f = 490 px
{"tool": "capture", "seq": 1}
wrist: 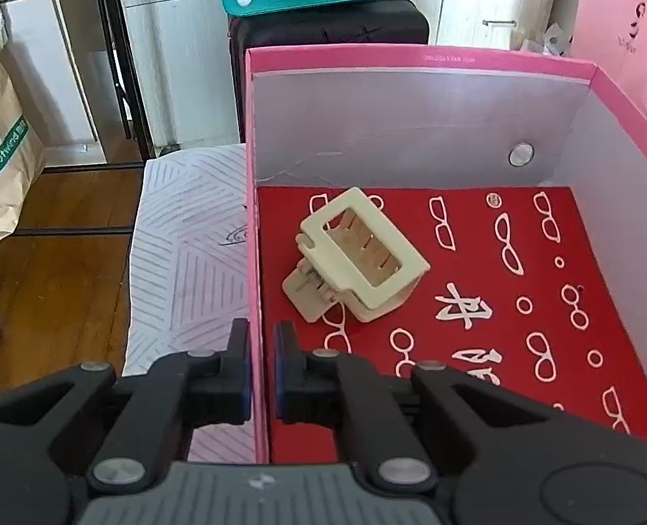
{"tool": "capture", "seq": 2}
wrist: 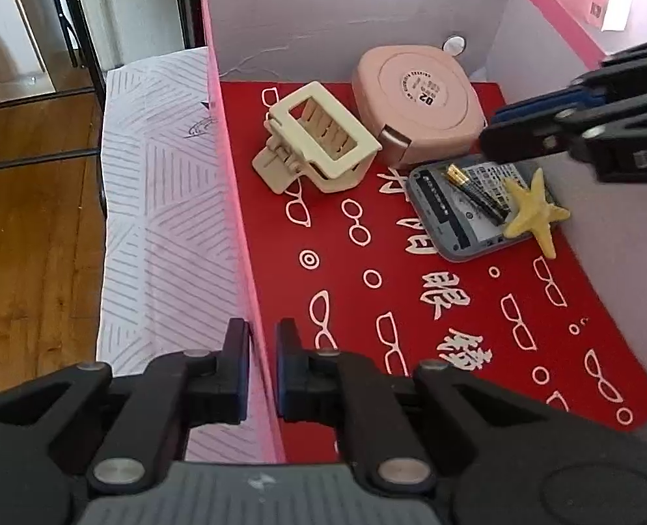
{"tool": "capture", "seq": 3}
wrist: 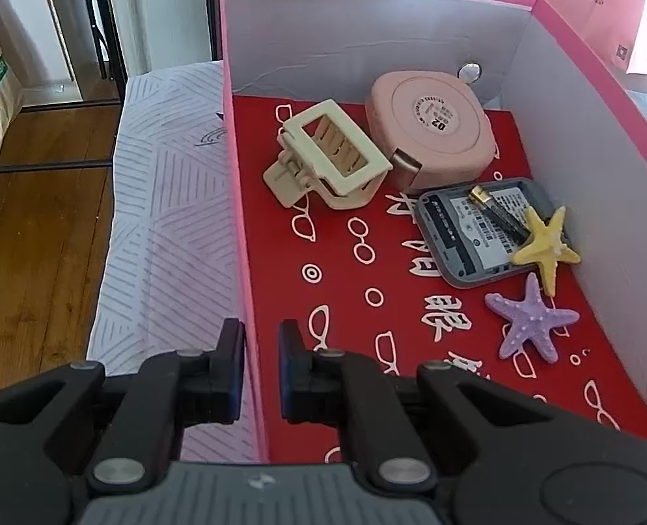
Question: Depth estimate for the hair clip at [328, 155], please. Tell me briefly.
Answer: 0.245m.

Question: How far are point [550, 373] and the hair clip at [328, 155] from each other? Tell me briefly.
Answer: Approximately 0.162m.

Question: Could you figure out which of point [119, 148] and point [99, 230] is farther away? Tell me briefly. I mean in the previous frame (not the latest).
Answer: It's point [99, 230].

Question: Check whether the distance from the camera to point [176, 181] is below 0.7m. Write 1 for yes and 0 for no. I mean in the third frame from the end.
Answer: 1

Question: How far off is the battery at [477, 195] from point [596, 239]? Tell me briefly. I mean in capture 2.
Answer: 0.079m

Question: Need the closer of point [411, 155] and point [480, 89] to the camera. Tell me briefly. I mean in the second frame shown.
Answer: Point [411, 155], it seems.

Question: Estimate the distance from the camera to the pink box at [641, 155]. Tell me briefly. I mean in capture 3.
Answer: It's about 0.204m away.

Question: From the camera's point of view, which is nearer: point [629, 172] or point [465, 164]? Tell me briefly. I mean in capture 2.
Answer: That would be point [629, 172].

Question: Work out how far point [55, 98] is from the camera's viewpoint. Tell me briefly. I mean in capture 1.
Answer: Maybe 1.019m.

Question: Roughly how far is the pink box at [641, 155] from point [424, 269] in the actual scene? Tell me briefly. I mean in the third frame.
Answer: Best guess: 0.131m.

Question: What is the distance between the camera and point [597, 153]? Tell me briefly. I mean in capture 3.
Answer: Close to 0.237m.

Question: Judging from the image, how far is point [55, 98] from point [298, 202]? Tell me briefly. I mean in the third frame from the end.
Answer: About 1.057m.

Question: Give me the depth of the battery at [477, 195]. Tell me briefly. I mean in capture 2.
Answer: Depth: 0.262m.

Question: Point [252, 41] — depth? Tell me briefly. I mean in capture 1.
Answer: Estimated at 0.731m.

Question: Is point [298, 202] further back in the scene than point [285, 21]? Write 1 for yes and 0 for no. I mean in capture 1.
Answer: 0

